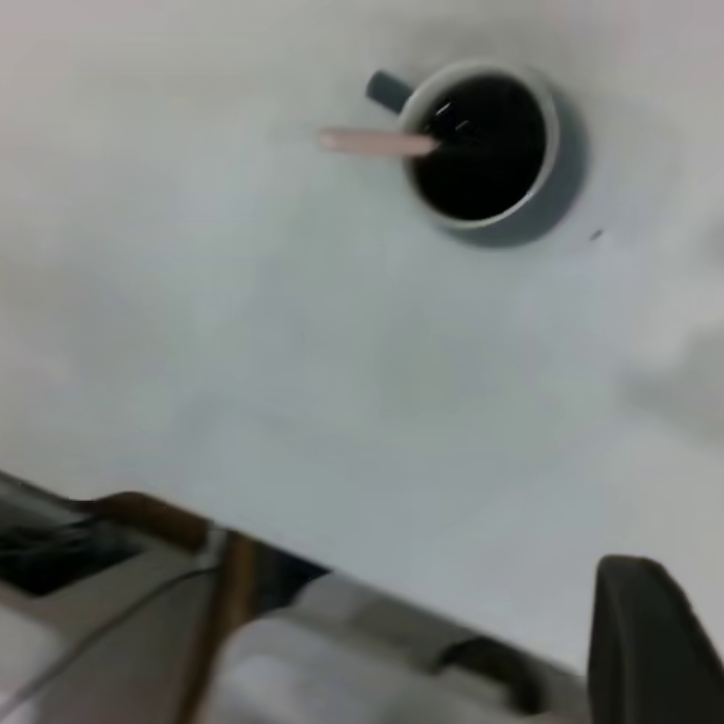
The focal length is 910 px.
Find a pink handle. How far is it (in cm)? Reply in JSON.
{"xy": [334, 139], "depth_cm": 49.4}
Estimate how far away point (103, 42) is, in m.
0.625
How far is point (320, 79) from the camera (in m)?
0.574
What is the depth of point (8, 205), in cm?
65.9
